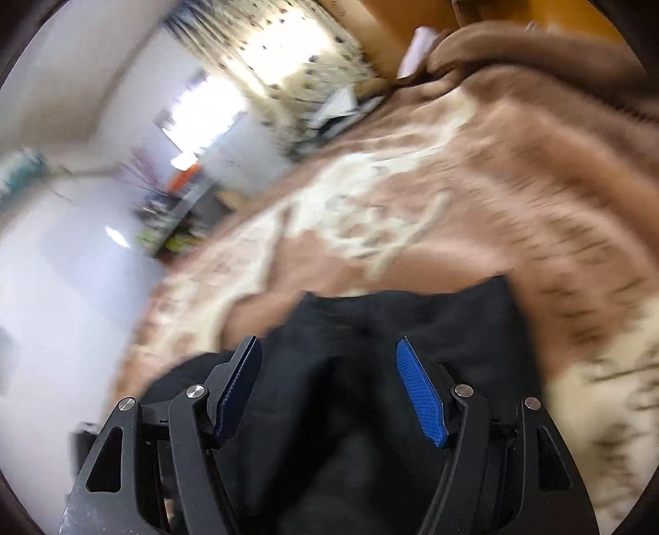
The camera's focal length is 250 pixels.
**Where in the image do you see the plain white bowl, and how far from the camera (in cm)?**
The camera can't see the plain white bowl from here.

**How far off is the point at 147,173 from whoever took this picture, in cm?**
160.8cm, roughly.

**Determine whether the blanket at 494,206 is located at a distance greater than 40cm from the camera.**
no

